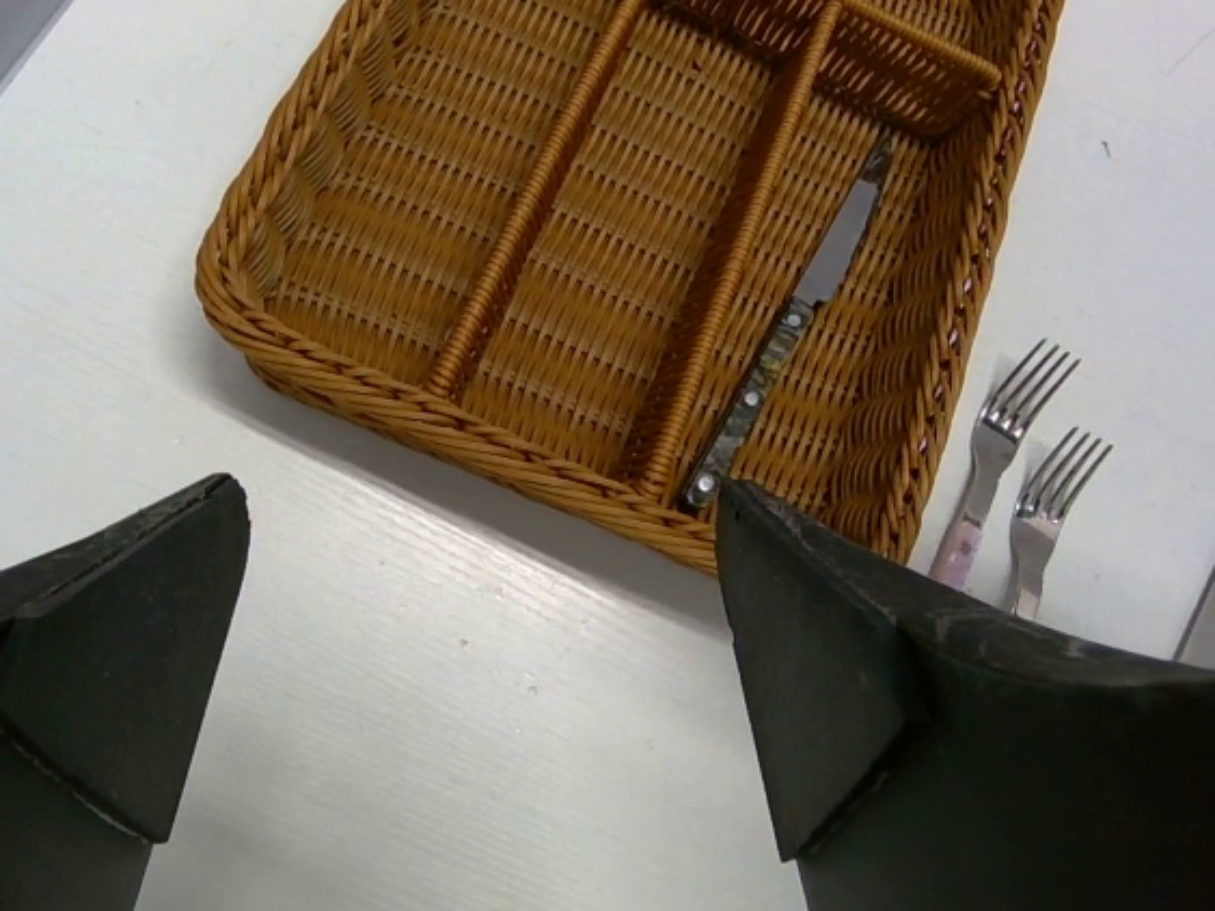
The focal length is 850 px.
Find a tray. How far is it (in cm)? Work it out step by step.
Position in the image: (516, 229)
Opposite edges: (304, 66), (993, 256)
Apparent size = sqrt((993 - 304)**2 + (256 - 66)**2) = 715 px
Real size ~ 30.1 cm
Depth = focal length * real size / apparent size = 850 * 30.1 / 715 = 35.8 cm
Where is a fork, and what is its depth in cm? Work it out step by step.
Position in the image: (1058, 480)
Opposite edges: (1014, 506), (1061, 528)
Apparent size = sqrt((1061 - 1014)**2 + (528 - 506)**2) = 52 px
Real size ~ 2.6 cm
Depth = focal length * real size / apparent size = 850 * 2.6 / 52 = 42.5 cm
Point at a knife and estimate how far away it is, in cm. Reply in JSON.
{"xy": [818, 283], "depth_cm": 40.4}
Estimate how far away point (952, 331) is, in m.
0.35
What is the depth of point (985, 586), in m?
0.39
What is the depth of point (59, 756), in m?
0.09
